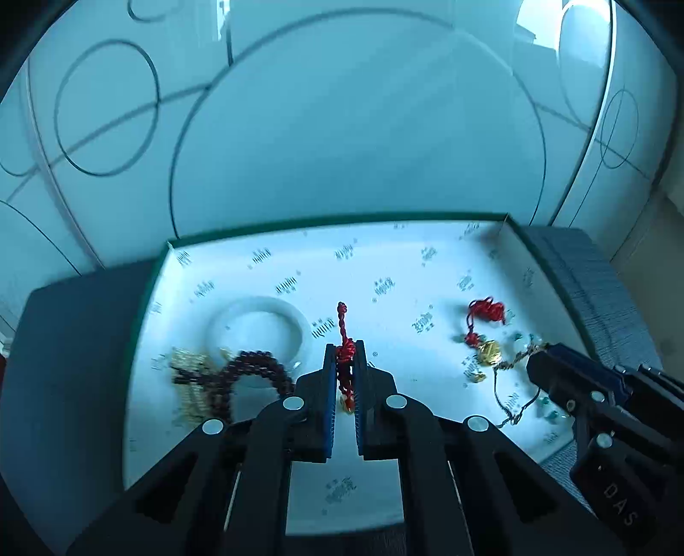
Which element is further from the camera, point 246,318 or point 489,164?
point 489,164

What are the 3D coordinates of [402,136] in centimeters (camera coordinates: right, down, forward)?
(5.5, -14.3, 21.7)

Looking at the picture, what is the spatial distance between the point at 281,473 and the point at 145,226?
0.305 metres

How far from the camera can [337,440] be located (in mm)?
133

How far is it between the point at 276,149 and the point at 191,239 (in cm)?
11.0

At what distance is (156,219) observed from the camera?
0.231 meters

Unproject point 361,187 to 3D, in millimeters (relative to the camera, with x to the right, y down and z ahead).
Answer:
(18, -102, 255)

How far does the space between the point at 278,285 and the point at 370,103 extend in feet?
0.578

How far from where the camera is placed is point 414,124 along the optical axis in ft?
0.682

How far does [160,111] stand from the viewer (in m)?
0.149

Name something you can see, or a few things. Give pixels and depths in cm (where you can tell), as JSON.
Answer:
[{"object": "white bangle", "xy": [257, 312]}, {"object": "gold charm", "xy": [344, 342]}, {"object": "green-rimmed white tray", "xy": [509, 223], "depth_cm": 22.2}, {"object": "red cord charm", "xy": [485, 312]}]

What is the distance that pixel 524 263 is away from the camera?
8.16 inches

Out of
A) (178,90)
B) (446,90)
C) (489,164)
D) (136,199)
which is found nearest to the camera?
(178,90)

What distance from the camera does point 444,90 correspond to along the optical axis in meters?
0.181

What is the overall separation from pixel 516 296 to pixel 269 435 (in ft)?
0.745

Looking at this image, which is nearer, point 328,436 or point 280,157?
point 328,436

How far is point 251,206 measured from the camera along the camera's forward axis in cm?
25.0

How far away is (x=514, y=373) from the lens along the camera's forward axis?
0.156 metres
